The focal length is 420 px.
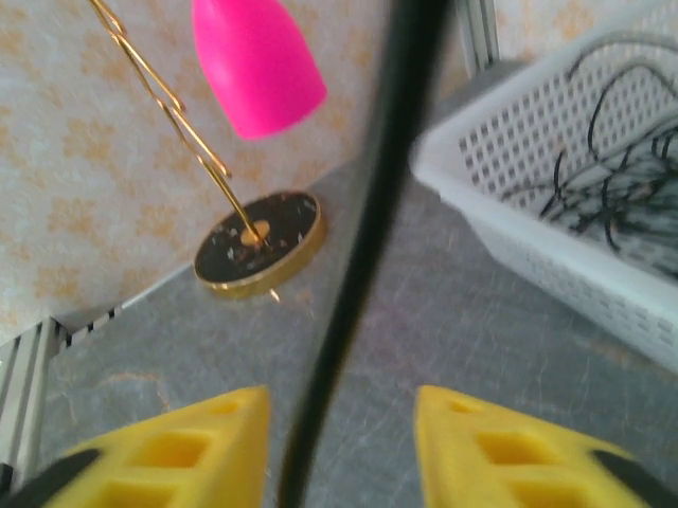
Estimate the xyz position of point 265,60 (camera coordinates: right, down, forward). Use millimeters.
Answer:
(-53, -129, 280)

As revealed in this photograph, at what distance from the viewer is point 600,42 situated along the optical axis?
1.044 feet

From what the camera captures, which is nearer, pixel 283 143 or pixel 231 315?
pixel 231 315

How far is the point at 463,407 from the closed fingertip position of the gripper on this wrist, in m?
0.03

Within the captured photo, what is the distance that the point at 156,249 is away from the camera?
0.56m

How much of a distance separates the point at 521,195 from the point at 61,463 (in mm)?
335

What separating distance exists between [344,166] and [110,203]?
0.961 ft

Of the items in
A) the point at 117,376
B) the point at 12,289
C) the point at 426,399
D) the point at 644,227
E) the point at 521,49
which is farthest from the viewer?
the point at 521,49

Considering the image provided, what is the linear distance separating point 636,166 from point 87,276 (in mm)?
608

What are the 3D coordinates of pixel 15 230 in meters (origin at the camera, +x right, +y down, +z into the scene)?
(-0.377, -0.023, 0.471)

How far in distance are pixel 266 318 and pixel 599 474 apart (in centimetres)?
34.0

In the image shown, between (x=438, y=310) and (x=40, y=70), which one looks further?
(x=40, y=70)

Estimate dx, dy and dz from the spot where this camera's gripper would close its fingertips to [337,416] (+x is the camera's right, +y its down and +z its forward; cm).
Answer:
(-0.4, 7.8, 18.8)

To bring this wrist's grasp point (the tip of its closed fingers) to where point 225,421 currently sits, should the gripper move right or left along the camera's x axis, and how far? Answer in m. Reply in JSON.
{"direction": "left", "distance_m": 0.021}

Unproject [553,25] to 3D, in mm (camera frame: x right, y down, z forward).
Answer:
(273, -292, 532)

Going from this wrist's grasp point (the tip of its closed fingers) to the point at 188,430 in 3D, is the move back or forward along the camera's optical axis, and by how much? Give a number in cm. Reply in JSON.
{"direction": "back", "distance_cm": 2.3}

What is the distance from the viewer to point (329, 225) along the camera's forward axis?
1.462 ft

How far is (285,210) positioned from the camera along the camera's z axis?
46.3 cm

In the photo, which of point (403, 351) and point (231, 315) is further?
point (231, 315)

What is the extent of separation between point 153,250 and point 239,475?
544mm

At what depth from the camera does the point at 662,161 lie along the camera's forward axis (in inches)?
12.40

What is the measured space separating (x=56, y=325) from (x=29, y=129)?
0.25 metres

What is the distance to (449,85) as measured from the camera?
65.2 centimetres

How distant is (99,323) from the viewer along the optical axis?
50.4 cm

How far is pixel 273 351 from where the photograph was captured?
0.34m

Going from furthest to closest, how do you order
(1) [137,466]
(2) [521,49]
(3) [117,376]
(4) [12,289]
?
(2) [521,49] > (4) [12,289] > (3) [117,376] > (1) [137,466]

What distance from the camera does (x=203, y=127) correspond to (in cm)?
51.7
